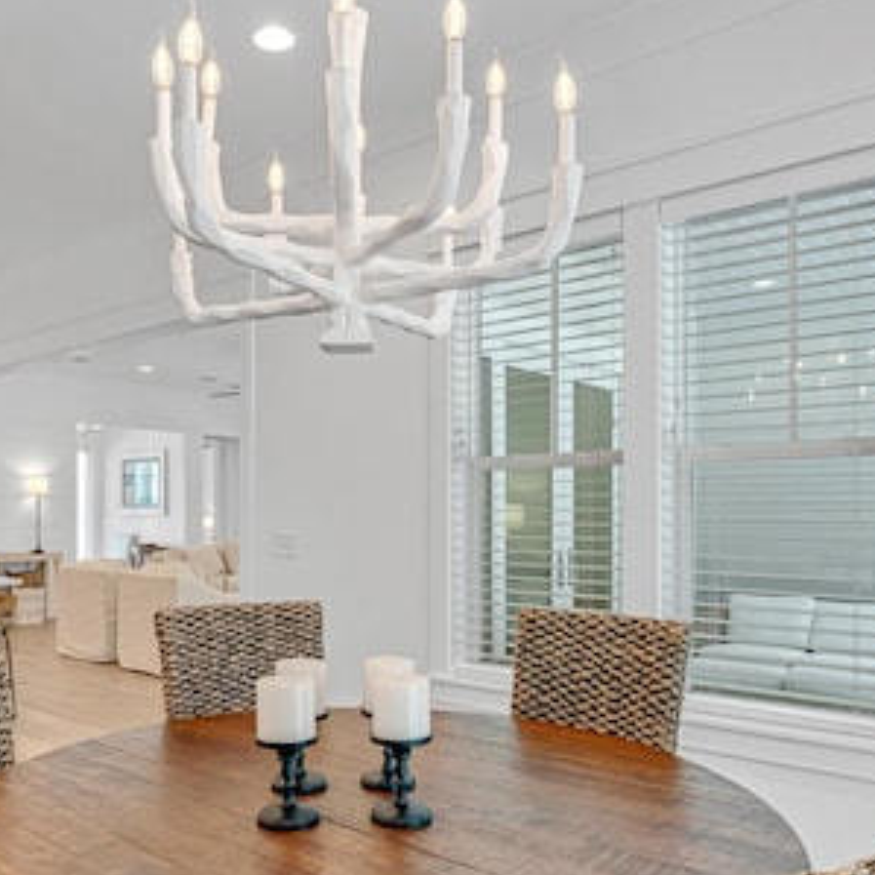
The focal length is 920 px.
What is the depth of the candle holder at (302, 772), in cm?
159.6
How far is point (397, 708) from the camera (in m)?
1.434
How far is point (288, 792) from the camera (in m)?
1.440
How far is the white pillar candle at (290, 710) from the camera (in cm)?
143.8
